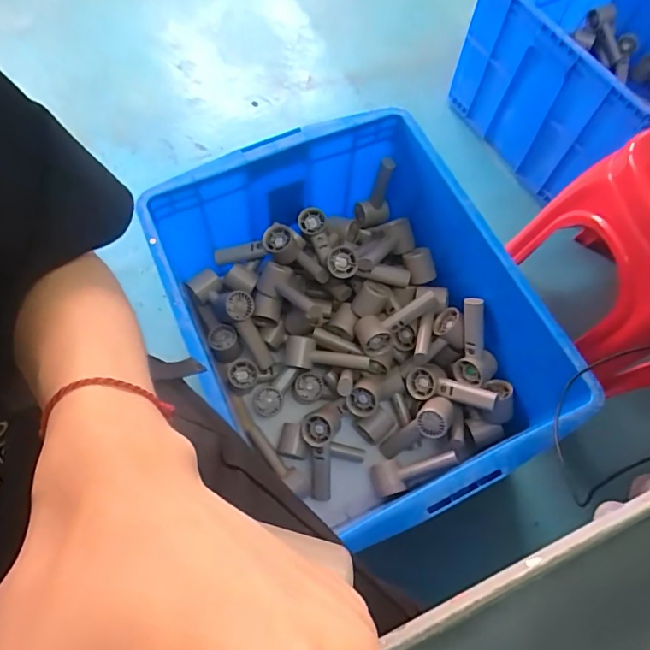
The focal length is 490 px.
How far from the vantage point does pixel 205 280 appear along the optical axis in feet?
3.116

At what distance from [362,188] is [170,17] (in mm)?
847

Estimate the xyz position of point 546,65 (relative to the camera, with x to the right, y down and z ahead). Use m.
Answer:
(0.435, -0.511, 0.960)

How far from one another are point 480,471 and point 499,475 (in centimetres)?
2.8

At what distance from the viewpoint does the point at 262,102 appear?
1.236 m

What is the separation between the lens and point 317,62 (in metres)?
1.322

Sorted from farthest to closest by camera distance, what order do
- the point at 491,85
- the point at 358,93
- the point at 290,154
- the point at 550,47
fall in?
the point at 358,93 > the point at 491,85 > the point at 550,47 > the point at 290,154

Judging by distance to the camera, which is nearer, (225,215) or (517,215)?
(225,215)

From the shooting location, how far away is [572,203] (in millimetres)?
784

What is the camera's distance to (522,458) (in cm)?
61.2

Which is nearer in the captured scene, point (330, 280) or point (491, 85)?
point (330, 280)

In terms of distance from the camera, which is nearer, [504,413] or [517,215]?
[504,413]

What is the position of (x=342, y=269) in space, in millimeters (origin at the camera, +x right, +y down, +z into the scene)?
(32, -99, 879)

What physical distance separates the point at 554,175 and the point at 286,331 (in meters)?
0.688

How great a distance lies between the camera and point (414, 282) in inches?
35.50

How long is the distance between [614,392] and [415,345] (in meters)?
0.389

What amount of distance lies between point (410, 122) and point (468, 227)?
0.201m

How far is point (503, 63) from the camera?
3.474 feet

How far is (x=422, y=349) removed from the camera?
867mm

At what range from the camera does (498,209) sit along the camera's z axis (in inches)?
45.54

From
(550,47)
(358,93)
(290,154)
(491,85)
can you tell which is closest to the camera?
(290,154)

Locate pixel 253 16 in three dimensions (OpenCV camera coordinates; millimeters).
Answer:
(-193, -835, 1322)

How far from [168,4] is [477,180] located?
1042 mm
